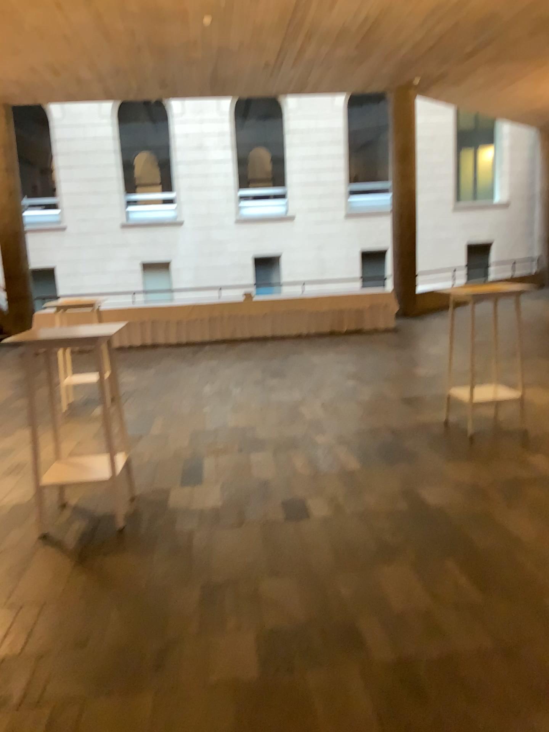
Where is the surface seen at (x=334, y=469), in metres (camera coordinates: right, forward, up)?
(0.45, 4.51, -0.82)

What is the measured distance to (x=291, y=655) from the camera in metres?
2.42

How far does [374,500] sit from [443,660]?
61.7 inches

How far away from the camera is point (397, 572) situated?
9.88 ft

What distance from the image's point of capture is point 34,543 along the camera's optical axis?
3551 millimetres

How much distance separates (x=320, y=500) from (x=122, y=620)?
1.58m

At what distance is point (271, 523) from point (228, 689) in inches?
55.7

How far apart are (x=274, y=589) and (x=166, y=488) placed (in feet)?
5.16

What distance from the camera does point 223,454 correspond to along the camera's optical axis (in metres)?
4.94

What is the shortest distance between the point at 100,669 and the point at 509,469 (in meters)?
3.07

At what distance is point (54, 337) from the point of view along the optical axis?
357cm

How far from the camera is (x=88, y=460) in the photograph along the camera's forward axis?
13.0 feet

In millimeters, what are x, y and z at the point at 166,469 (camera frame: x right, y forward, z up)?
(-826, 4668, -853)

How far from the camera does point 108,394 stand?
3.75 meters

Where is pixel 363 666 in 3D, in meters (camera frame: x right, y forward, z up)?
(0.35, 2.34, -1.19)

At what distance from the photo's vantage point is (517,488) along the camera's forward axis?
13.0 feet

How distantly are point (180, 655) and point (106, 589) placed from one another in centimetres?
71

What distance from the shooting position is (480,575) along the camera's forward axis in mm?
2965
